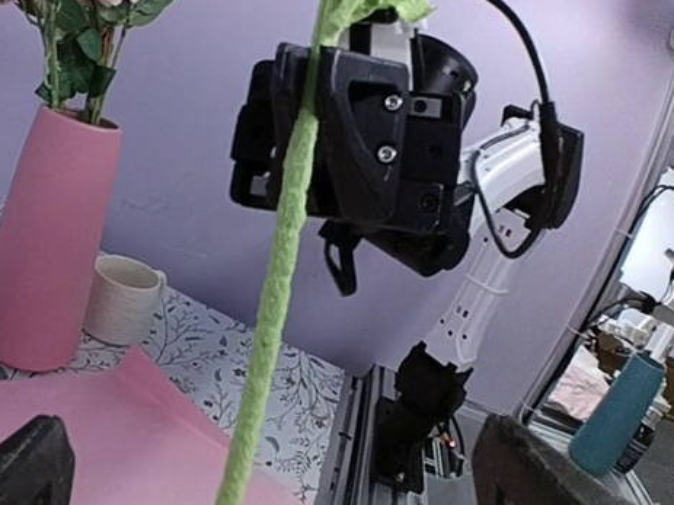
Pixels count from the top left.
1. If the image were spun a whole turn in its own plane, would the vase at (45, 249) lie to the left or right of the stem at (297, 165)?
left
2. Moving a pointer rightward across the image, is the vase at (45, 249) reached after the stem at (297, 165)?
no
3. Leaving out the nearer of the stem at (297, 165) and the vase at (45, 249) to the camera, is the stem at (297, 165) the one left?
no
